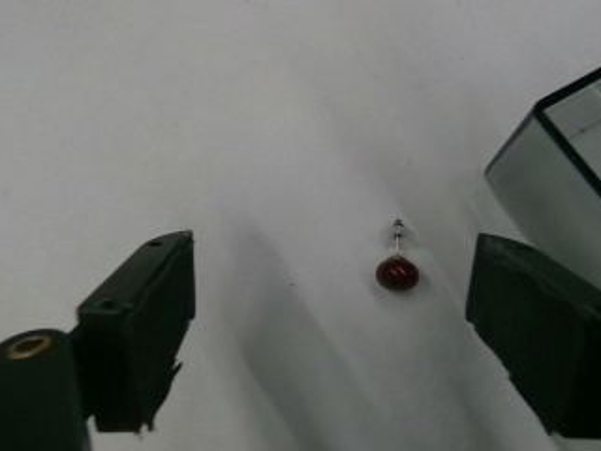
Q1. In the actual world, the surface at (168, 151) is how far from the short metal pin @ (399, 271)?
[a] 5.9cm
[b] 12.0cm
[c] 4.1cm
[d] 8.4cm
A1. d

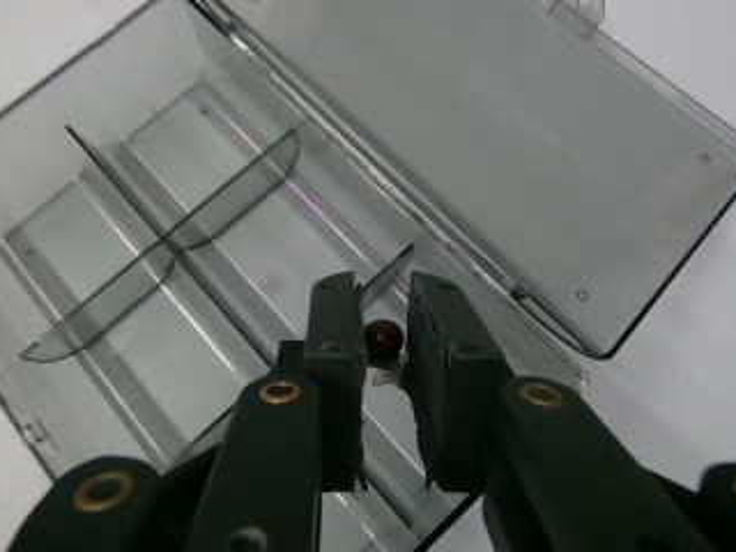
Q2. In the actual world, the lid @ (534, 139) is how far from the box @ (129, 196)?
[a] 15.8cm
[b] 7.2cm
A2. a

